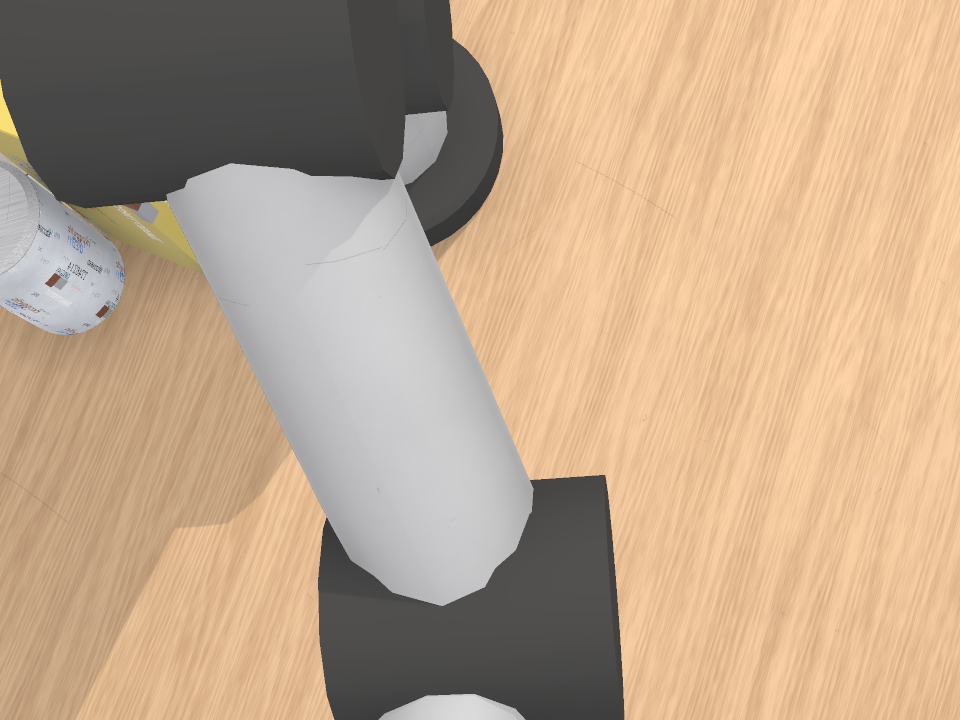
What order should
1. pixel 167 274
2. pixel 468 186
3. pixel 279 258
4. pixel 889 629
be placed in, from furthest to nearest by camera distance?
pixel 167 274, pixel 468 186, pixel 889 629, pixel 279 258

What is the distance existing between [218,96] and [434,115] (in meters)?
0.314

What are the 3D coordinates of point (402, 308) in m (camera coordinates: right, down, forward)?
(-0.027, -0.018, 0.467)

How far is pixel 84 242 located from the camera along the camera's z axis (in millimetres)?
737

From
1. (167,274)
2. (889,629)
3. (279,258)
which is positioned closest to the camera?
(279,258)

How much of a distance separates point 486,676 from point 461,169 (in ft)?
1.084

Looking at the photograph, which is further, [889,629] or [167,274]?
[167,274]

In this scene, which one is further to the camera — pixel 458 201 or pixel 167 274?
pixel 167 274

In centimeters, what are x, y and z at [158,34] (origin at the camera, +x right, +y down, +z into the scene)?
(-9.7, -9.9, 40.8)

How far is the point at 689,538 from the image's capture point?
722 mm

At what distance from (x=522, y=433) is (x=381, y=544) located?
0.256 m

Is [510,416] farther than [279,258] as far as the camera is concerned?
Yes

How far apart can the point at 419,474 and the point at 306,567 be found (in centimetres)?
28.1

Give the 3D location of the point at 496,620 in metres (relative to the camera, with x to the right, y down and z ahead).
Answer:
(0.006, 0.097, 0.502)

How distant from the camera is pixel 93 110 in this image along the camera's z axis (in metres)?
0.418

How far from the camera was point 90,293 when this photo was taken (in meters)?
0.755

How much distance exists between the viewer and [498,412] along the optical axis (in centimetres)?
51.8

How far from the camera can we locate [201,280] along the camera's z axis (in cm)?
79.0

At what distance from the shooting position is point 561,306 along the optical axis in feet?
2.490

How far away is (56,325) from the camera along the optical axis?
2.515ft

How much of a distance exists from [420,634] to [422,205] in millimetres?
306

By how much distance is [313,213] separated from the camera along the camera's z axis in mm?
444

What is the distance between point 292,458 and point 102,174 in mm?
343
